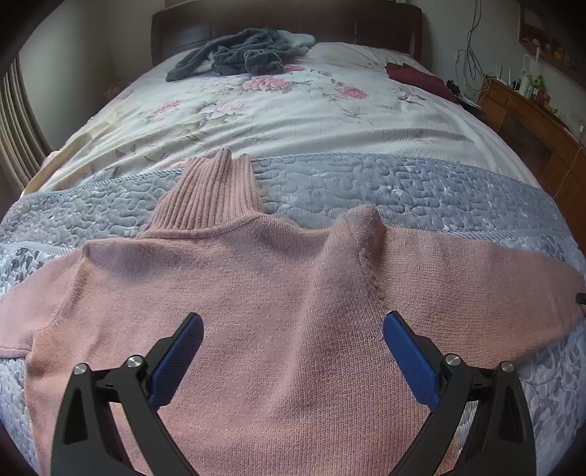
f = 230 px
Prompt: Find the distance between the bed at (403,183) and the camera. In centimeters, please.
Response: 26.4

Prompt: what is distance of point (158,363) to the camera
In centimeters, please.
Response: 6.5

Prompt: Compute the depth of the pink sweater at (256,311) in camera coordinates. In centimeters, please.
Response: 17.9

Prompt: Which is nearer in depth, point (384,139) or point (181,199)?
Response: point (181,199)

